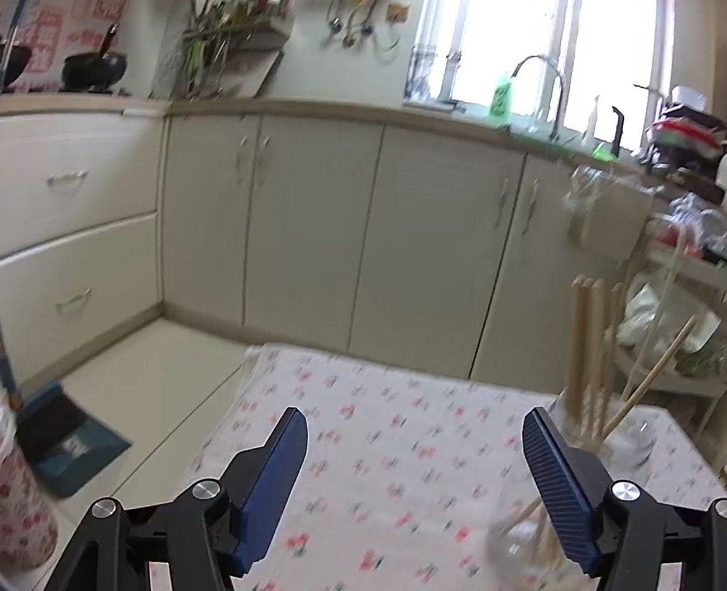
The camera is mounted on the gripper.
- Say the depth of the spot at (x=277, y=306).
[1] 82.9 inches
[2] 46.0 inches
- [2] 46.0 inches
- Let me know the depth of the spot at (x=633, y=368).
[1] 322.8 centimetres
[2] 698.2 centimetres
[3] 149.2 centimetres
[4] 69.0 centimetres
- [4] 69.0 centimetres
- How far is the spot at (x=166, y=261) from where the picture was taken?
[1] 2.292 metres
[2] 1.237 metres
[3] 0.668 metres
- [2] 1.237 metres
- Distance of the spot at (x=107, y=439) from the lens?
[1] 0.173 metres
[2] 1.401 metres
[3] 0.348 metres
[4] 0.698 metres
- [4] 0.698 metres
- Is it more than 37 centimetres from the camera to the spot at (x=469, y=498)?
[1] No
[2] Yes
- [1] No
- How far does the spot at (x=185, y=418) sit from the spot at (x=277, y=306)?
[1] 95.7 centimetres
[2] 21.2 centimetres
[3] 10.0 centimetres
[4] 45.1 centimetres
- [4] 45.1 centimetres
